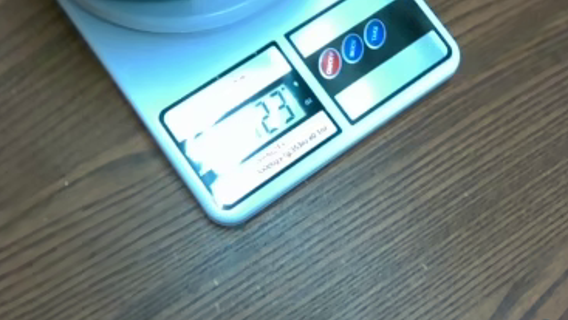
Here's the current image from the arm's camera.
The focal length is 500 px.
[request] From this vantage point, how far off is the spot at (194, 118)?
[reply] Roughly 9.3 in.
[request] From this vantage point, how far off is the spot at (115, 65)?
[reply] Roughly 9.5 in.
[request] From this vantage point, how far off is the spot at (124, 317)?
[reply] Roughly 8.8 in.
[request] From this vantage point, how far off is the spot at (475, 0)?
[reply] Roughly 11.3 in.
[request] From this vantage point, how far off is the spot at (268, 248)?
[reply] Roughly 9.3 in.
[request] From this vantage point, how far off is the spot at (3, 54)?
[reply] Roughly 10.4 in.
